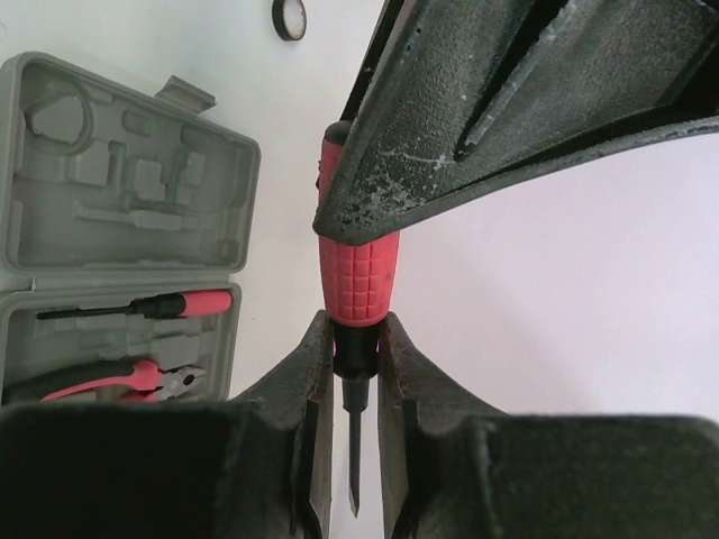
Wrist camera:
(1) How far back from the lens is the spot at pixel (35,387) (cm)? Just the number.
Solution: 25.8
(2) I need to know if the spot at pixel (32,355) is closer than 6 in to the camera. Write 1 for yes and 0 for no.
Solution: 0
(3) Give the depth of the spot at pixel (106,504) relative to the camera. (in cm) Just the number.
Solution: 3.0
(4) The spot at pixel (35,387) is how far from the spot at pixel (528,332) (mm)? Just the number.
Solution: 624
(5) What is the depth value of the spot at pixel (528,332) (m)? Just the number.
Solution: 0.685
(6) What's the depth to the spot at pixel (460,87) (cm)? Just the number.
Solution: 8.6
